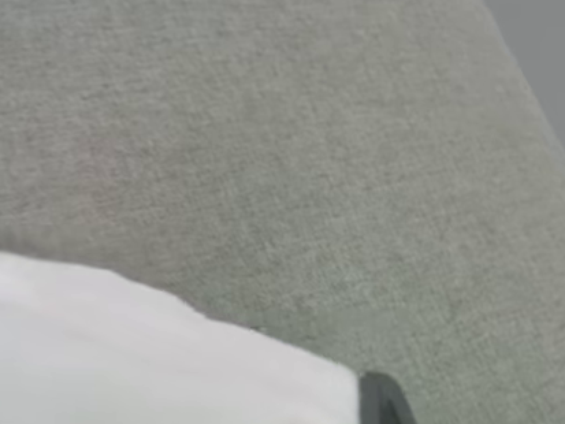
Give me the depth of pixel <476, 97>. Report lengths in inches. No need to be exact.

about 9in

Give me the depth of pixel <439, 194>. Report lengths in inches. No need to be exact.

about 8in

Give me the depth of pixel <355, 190>. Report lengths in inches. No need to be exact.

about 8in

Give me the depth of pixel <59, 378>. Report lengths in inches. No need to be exact.

about 5in

Give me the depth of pixel <330, 257>. Report lengths in inches. No need to be exact.

about 7in

Give me the depth of pixel <104, 279>. Report lengths in inches. No need to be exact.

about 6in

Depth reading at pixel <562, 405>? Report lengths in inches. No need to be exact.

about 7in

